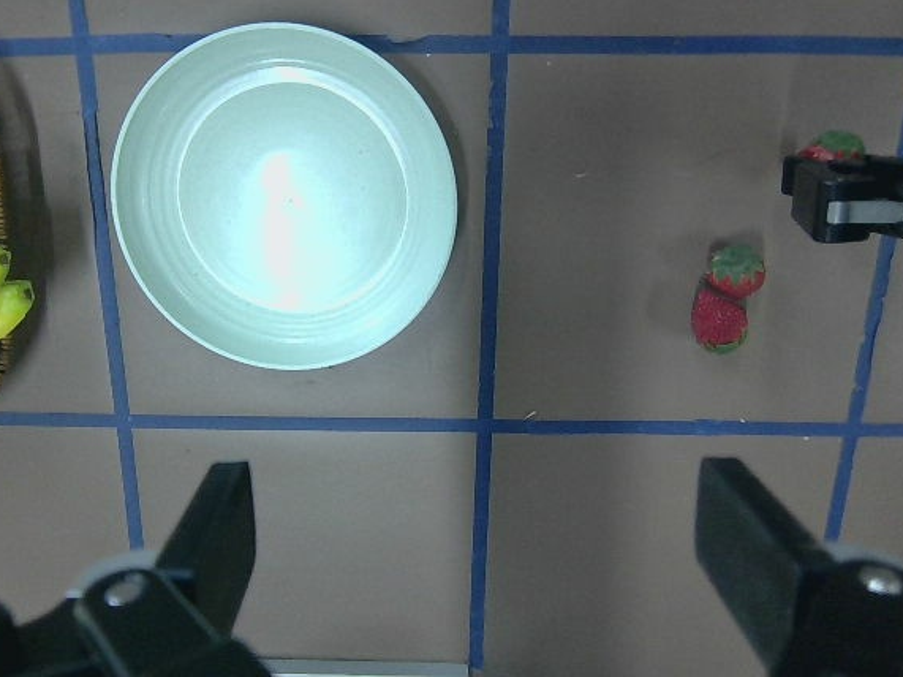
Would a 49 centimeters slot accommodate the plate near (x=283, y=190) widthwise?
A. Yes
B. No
A
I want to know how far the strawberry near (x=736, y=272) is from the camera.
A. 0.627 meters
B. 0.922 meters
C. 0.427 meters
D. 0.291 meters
C
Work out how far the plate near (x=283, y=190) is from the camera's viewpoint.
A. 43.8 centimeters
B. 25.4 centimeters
A
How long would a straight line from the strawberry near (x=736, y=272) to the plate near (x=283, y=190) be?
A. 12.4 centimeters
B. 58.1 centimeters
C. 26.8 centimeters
C
